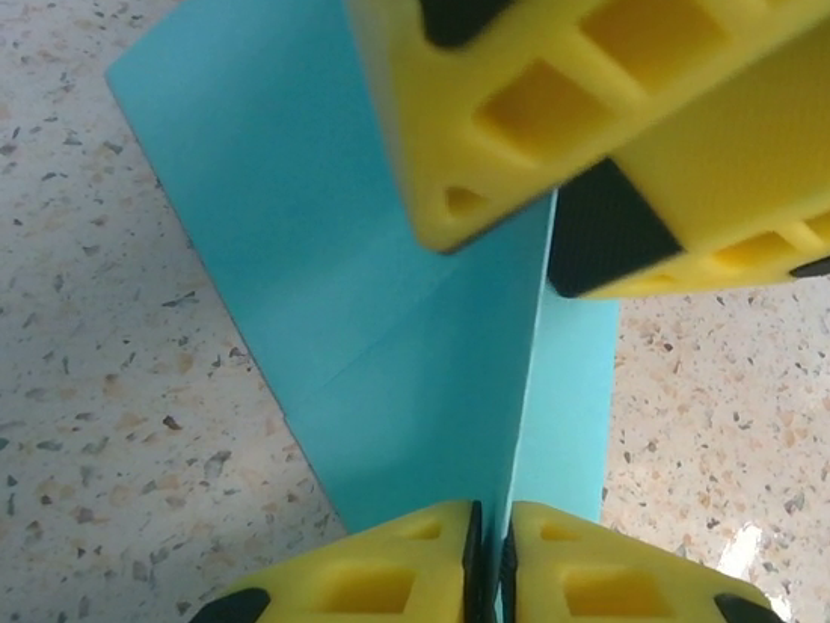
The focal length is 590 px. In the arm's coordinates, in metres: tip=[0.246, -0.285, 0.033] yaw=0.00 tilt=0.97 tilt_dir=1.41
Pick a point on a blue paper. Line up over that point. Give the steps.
Blue paper: pixel (430, 376)
Where the gripper would land: (490, 530)
Offset right in the image ≈ -0.008 m
Offset up in the image ≈ 0.033 m
Image right, in the arm's axes = (cos(yaw), sin(yaw)) = (cos(0.00), sin(0.00)) = (1.000, 0.000)
Image up, in the arm's axes = (-sin(yaw), cos(yaw)) = (0.000, 1.000)
Move = offset right × image right + offset up × image up = -0.008 × (1.000, 0.000) + 0.033 × (0.000, 1.000) = (-0.008, 0.033) m
Target = tip + move = (0.246, -0.285) + (-0.008, 0.033) = (0.238, -0.252) m
Distance to move = √((-0.008)² + 0.033²) = 0.034 m
Lined up before moving (within 0.02 m)? 0.034 ≥ 0.02, so no
